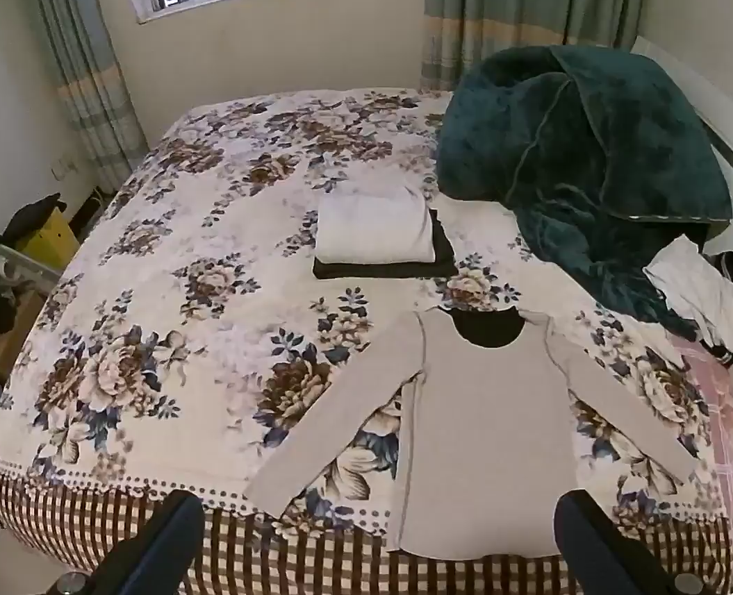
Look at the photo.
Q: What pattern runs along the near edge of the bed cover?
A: A brown and cream checked pattern runs along the near edge.
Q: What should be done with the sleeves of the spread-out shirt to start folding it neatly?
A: Fold them inward across the body.
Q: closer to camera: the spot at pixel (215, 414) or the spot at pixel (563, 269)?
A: the spot at pixel (215, 414)
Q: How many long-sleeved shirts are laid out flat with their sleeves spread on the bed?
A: One long-sleeved shirt is laid out flat.
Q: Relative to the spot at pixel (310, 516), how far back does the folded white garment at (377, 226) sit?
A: 32.0 cm
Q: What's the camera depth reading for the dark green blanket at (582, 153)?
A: 84.6 cm
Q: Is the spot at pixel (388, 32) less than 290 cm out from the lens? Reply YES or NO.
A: YES
